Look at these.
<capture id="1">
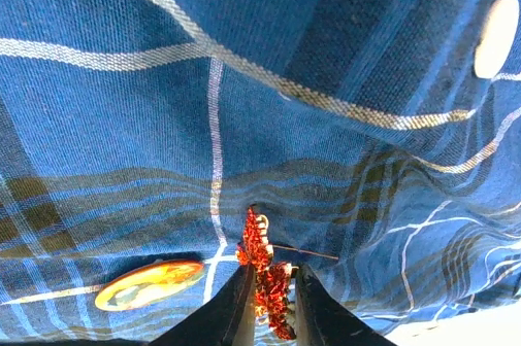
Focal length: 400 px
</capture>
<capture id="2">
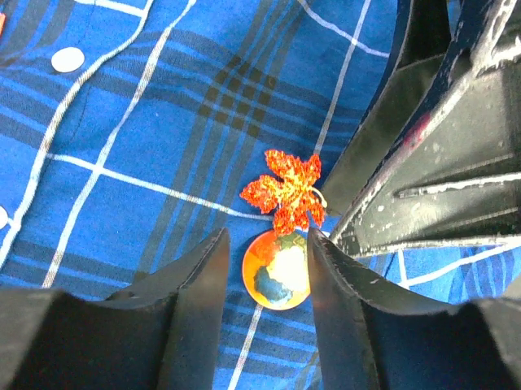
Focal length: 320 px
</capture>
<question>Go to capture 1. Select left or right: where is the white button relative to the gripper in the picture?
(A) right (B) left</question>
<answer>(A)</answer>
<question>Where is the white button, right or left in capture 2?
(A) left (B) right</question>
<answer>(A)</answer>
